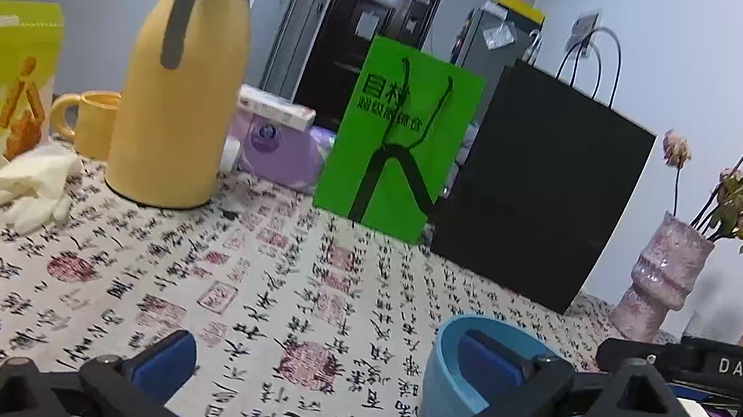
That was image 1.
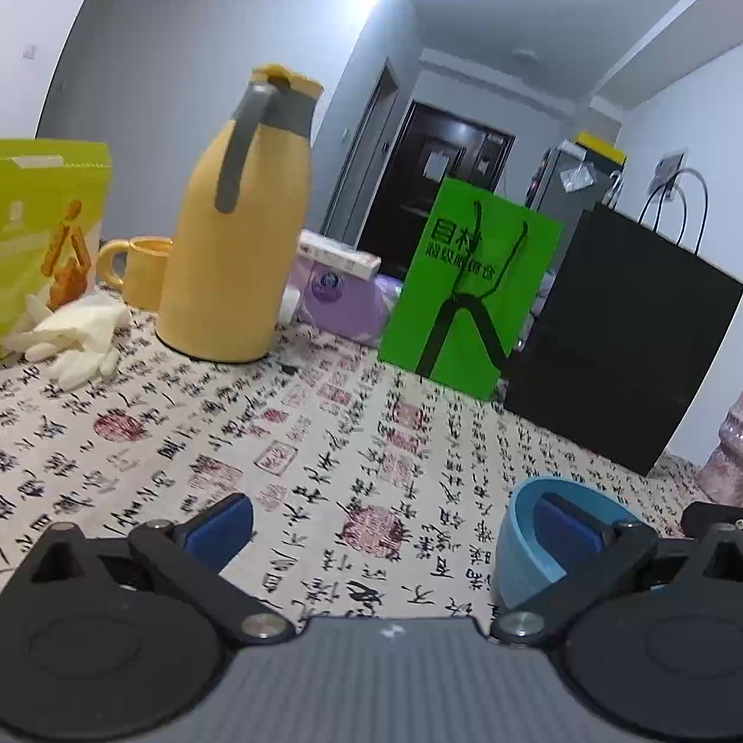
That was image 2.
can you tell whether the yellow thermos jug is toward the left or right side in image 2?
left
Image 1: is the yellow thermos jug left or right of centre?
left
